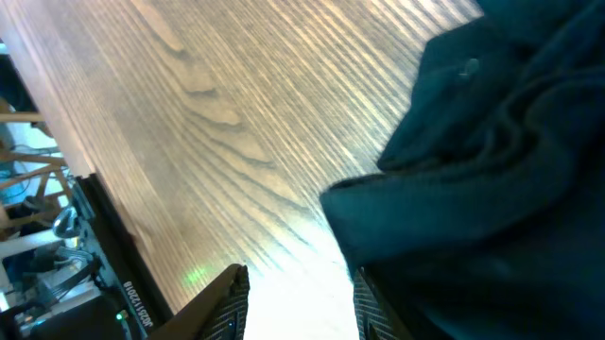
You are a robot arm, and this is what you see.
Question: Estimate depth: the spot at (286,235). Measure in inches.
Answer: approximately 7 in

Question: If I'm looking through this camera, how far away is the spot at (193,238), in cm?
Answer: approximately 24 cm

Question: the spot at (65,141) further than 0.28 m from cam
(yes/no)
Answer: yes

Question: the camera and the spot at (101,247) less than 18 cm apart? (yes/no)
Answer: no

